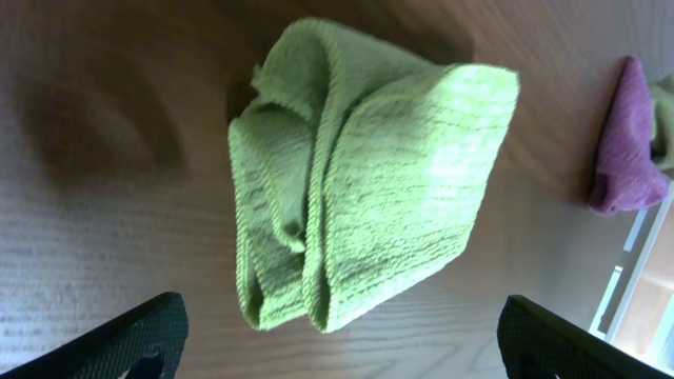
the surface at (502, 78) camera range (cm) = 15.5
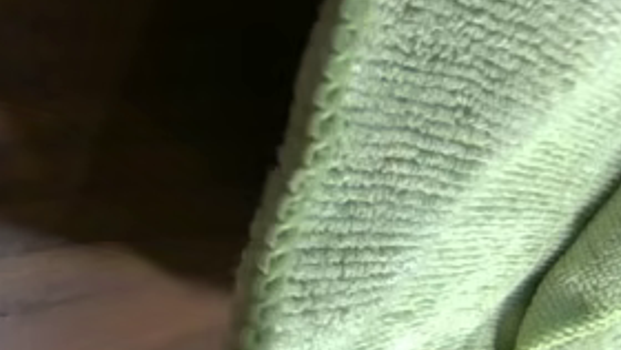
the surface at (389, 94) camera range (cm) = 11.6
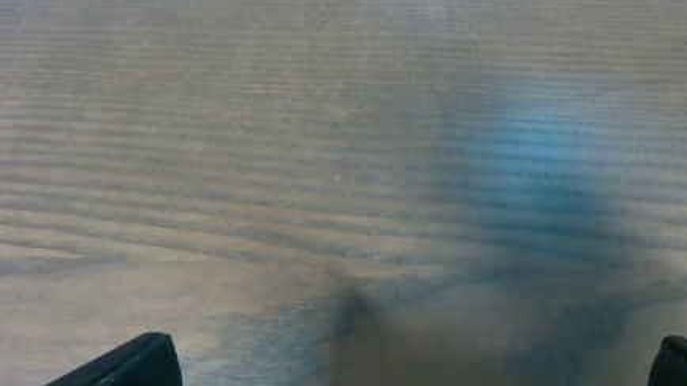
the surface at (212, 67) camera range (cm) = 23.8
